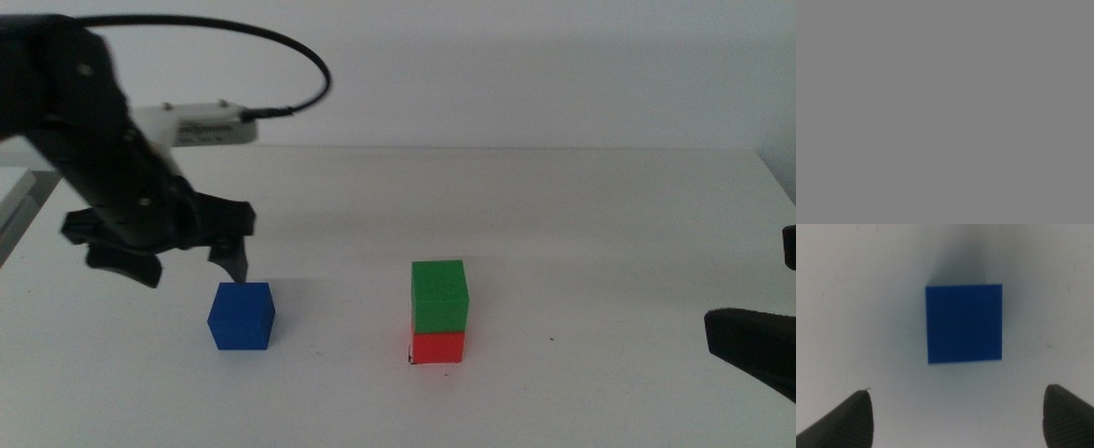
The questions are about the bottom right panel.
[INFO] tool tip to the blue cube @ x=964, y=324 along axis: 7.8 cm
